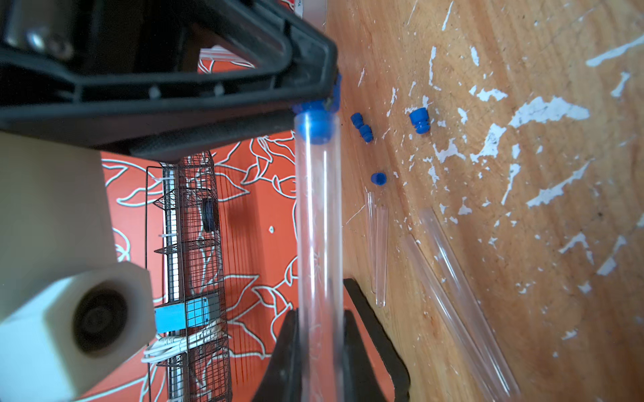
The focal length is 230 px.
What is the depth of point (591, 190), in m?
0.119
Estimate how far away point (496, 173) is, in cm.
16.4
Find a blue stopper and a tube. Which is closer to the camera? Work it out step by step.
Blue stopper: at (419, 116), depth ~ 21.4 cm
Tube: at (499, 373), depth ~ 17.9 cm
Comparison: 17.9 < 21.4
Closer to the camera: tube
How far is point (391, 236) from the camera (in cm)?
30.3
